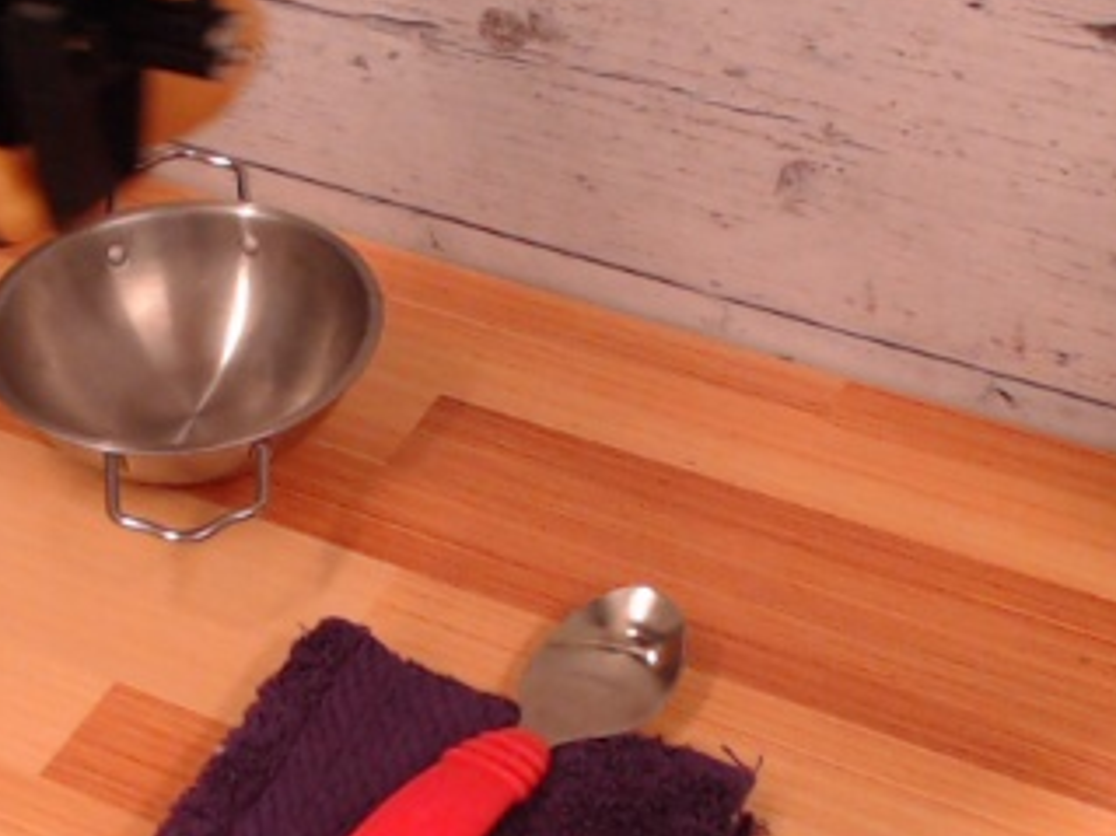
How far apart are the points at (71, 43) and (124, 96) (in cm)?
3.4
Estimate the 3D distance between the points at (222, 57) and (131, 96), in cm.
4.1
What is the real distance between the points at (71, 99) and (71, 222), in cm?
3.2
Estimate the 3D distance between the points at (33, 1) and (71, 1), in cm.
1.4
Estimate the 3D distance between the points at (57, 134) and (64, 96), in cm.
1.0
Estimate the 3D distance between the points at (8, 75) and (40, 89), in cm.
3.4
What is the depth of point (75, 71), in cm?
40.9
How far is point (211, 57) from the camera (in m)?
0.402
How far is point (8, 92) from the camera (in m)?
0.448
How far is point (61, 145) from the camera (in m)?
0.424
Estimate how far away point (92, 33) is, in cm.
40.8
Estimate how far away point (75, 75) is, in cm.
40.9
